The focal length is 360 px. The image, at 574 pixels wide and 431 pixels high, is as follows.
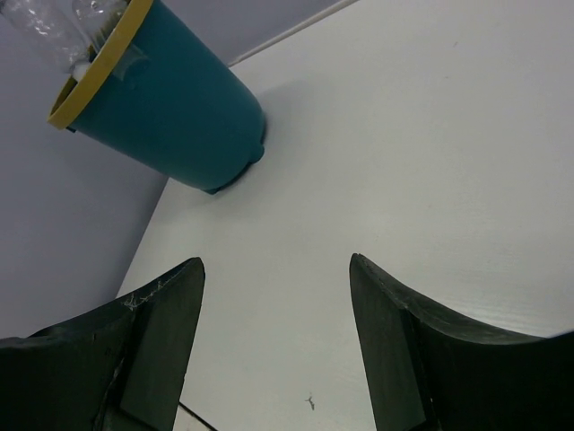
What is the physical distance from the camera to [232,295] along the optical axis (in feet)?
1.626

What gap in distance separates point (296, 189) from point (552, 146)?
0.975 feet

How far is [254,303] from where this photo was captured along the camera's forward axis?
0.459 m

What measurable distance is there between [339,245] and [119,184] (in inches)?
23.59

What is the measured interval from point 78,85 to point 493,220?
1.551 feet

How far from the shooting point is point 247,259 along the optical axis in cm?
50.8

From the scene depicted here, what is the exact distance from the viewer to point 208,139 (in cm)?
54.0

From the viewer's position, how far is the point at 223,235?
1.896ft

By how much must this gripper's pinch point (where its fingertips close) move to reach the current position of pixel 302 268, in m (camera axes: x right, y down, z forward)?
(0.022, 0.042, 0.281)

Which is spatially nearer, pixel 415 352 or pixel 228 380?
pixel 415 352

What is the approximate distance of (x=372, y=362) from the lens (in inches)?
4.36

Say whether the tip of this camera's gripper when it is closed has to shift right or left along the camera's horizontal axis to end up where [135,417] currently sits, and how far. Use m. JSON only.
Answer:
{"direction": "left", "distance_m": 0.031}

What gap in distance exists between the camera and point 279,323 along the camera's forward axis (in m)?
0.416

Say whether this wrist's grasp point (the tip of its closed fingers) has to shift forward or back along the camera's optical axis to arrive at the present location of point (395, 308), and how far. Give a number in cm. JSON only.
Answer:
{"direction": "back", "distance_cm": 6.1}

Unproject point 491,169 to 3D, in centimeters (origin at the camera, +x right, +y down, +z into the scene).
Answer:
(18.9, -4.6, 32.8)

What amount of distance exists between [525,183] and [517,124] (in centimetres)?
6.5

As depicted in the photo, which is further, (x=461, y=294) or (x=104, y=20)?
(x=104, y=20)

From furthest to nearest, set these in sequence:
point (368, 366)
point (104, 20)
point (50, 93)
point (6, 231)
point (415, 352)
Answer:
point (50, 93) > point (6, 231) > point (104, 20) > point (368, 366) > point (415, 352)

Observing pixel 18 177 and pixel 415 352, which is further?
pixel 18 177

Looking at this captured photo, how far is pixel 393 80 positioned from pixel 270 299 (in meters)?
0.330

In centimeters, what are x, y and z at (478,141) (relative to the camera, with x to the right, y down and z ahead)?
(18.9, -7.6, 34.9)

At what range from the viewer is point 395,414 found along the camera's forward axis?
87 mm

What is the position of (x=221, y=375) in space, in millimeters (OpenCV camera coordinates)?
(-84, 198, 443)

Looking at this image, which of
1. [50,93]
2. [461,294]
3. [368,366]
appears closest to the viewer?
[368,366]

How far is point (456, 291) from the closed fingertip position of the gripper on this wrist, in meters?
0.217

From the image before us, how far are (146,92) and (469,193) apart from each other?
0.404m

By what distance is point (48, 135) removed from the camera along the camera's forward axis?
701 mm
